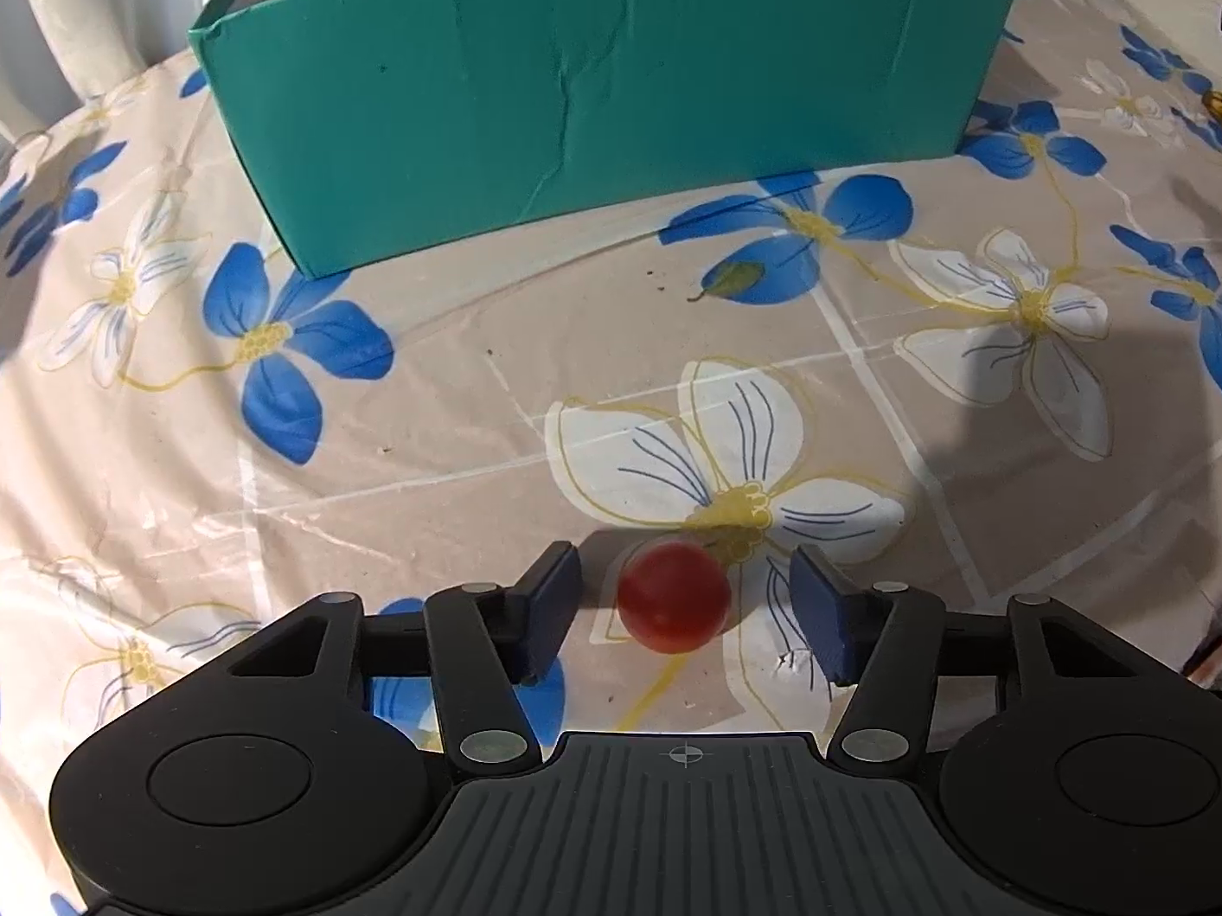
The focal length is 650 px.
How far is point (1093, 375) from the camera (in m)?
0.206
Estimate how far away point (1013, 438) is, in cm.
19.3
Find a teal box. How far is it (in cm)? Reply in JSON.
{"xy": [626, 16], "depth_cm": 16.5}
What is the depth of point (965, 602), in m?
0.165
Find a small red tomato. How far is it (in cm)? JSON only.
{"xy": [674, 590], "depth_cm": 14.5}
